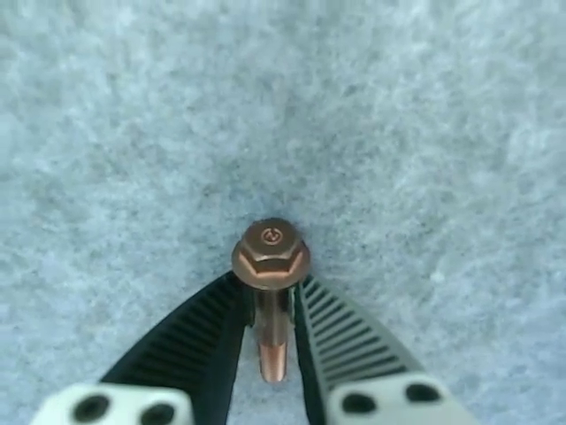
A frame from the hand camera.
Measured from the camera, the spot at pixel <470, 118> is 11 cm away.
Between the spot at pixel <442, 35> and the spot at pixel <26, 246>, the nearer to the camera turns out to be the spot at pixel <442, 35>.
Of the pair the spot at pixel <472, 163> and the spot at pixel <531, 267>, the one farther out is the spot at pixel <531, 267>.
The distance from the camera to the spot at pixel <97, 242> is 13 cm.
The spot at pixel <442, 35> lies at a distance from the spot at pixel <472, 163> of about 4 cm.
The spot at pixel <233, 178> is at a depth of 12 cm.
